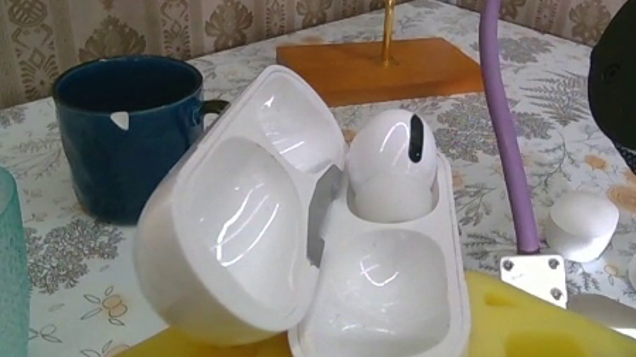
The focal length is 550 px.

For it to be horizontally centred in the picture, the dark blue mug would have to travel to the right.
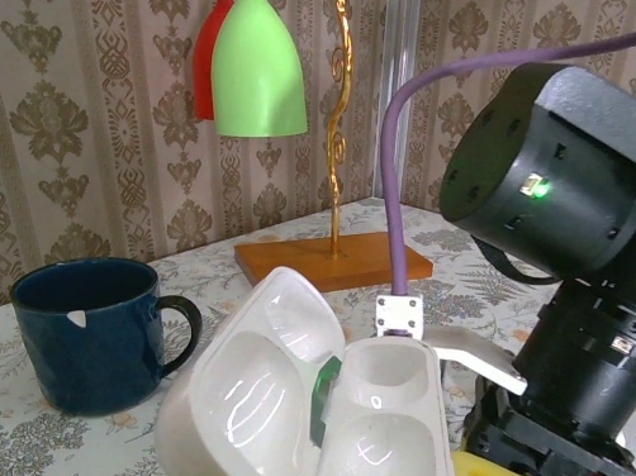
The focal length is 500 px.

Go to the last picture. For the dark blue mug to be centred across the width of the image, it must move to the right.
